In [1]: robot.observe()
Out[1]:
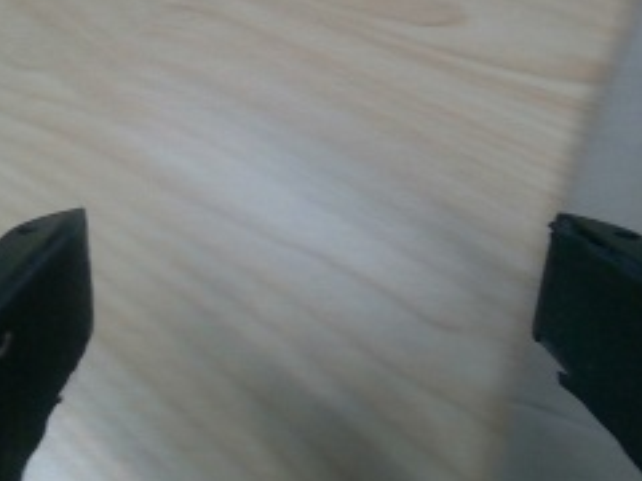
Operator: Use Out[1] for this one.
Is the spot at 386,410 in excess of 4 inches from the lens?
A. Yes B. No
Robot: A.
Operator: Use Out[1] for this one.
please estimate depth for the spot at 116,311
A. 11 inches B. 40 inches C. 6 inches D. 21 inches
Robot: C.
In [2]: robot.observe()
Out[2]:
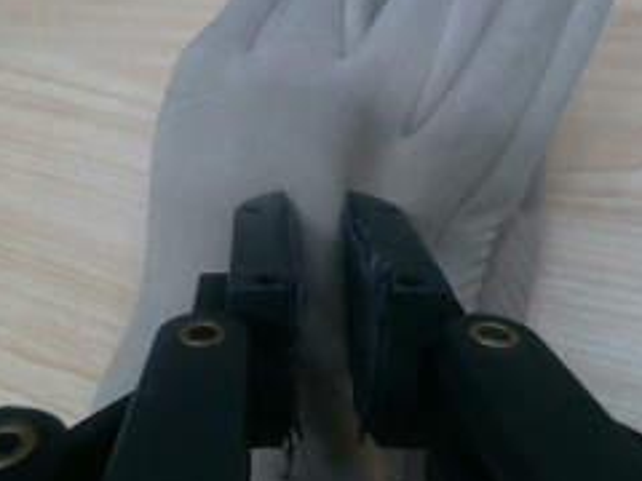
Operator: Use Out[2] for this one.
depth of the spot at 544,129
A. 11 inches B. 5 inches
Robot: B.
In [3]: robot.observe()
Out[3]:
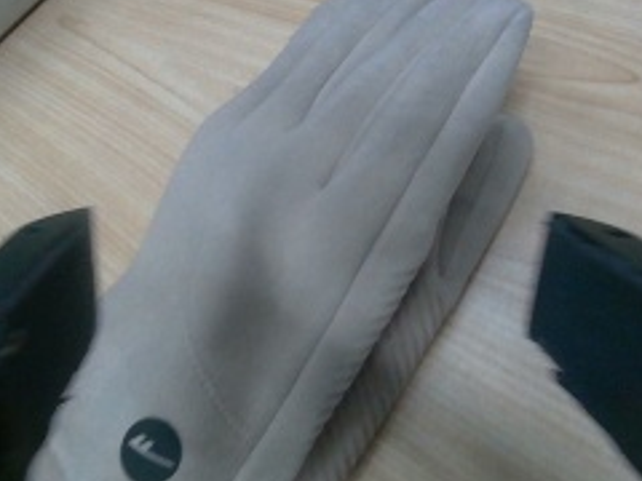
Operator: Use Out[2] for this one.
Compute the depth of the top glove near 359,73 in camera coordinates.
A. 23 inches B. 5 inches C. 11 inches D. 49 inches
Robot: B.
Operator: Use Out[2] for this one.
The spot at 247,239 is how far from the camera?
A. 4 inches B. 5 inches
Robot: A.
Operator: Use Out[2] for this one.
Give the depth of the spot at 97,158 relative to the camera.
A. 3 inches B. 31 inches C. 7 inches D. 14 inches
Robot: C.
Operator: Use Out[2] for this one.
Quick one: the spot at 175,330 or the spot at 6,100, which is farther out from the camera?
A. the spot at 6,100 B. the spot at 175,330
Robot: A.
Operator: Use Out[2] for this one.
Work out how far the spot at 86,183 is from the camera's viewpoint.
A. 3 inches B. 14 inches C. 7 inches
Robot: C.
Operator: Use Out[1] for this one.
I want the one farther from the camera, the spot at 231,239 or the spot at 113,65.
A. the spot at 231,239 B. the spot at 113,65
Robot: B.
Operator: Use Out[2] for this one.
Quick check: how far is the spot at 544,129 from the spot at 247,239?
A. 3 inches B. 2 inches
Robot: A.
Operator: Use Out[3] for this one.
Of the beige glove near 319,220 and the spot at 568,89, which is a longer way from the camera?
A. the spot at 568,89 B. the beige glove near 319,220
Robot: A.
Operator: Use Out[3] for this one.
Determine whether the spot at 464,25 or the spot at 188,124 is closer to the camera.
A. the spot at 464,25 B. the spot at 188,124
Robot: A.
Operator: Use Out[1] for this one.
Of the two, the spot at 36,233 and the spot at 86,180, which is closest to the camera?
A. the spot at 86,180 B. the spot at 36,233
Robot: B.
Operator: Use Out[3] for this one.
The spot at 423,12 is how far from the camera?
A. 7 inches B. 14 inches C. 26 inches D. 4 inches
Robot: A.
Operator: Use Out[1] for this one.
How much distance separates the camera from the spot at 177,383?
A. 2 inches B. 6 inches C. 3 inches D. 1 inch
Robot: B.
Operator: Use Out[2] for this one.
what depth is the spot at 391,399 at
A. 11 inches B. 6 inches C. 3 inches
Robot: C.
